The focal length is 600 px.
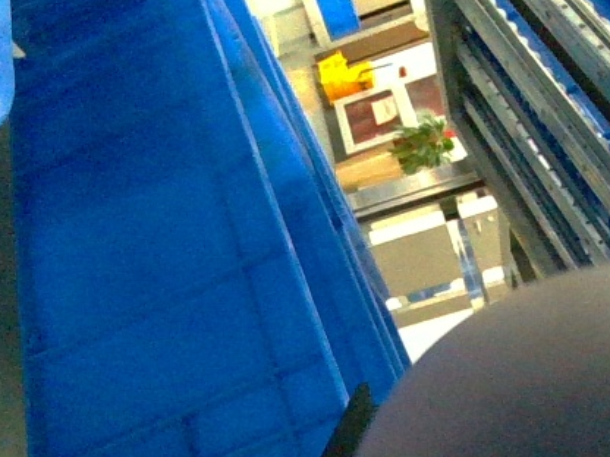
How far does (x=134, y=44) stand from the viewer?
0.428m

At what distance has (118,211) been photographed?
0.351 meters

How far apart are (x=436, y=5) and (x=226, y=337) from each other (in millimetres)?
934

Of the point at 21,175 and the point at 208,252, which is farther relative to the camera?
the point at 21,175

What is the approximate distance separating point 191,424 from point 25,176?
20.3 centimetres

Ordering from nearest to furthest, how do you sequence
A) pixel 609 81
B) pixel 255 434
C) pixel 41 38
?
pixel 255 434 < pixel 41 38 < pixel 609 81

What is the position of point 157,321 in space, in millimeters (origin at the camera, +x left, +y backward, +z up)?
(74, -303, -48)

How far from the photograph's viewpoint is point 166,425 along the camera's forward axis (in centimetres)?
27.3

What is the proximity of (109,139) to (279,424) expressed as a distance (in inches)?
8.70

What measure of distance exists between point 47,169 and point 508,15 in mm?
759

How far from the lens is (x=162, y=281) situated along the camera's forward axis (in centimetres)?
31.4

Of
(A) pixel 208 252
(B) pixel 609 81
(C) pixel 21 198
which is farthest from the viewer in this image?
(B) pixel 609 81

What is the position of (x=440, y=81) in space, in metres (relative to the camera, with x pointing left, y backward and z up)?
(-0.280, -1.219, 0.302)

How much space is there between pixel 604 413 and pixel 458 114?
1296 mm

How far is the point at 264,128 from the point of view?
0.600 metres

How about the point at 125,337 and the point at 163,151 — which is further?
the point at 163,151

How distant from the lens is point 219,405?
0.269 metres

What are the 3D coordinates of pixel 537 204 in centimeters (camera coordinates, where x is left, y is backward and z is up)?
(-41.7, -103.2, 4.3)

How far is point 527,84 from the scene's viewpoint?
859mm

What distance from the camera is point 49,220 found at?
36.0 cm

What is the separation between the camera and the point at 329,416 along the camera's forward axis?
0.249m

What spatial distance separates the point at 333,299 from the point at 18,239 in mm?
327

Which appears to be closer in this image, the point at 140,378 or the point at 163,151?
the point at 140,378
